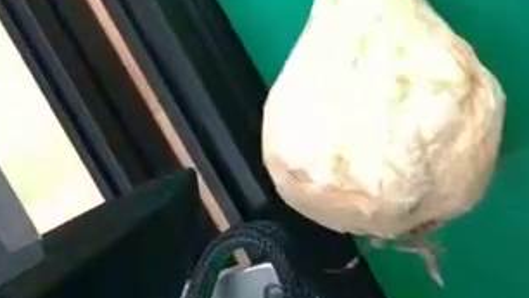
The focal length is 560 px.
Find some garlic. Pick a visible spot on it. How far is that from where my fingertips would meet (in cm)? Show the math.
Where the fingertips would meet: at (396, 199), depth ≈ 11.0 cm
Garlic: at (384, 106), depth ≈ 9.7 cm
Ahead = object depth − fingertip depth = 9.7 − 11.0 = -1.3 cm
Right of the fingertips ≈ -0.3 cm
Down from the fingertips ≈ -1.8 cm
Total distance = √(ahead² + right² + down²) = √((-1.3)² + (-0.3)² + (-1.8)²) = 2.2 cm
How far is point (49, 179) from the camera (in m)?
0.227
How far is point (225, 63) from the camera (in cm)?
14.8
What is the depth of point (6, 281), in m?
0.064
